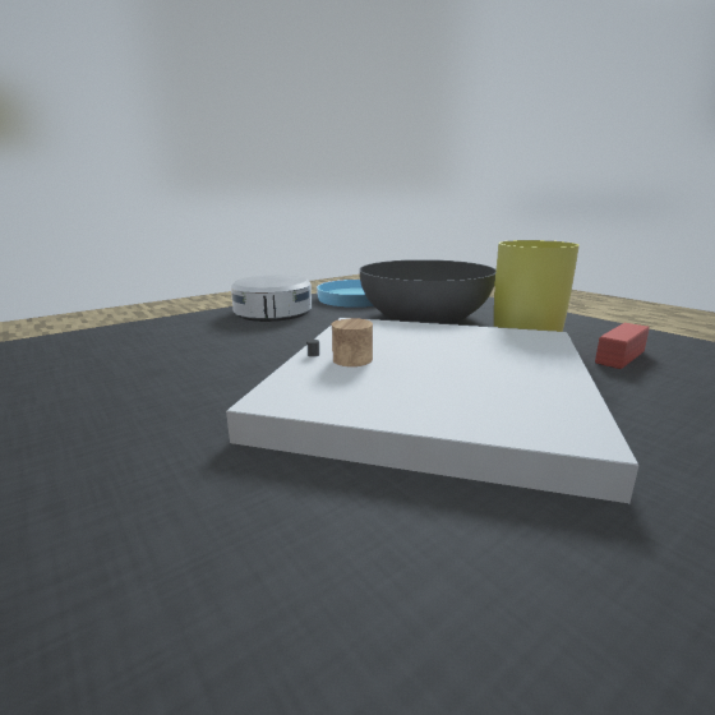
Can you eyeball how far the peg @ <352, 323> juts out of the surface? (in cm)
2.5 cm

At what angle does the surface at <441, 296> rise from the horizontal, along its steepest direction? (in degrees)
76°

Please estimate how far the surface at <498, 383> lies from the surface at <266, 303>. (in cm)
26.7 cm

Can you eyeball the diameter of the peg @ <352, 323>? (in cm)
2.7 cm

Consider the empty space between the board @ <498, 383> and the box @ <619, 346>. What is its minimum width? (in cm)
2.0 cm

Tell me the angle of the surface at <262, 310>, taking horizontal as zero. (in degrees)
90°

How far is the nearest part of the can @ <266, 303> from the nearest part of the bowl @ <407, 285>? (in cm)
5.7 cm

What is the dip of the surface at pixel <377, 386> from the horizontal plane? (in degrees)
0°

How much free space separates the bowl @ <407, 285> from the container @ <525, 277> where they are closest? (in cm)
0.6 cm

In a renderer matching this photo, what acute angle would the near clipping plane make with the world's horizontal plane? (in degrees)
70°

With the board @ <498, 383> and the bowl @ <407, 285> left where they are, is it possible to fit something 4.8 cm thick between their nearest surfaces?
no

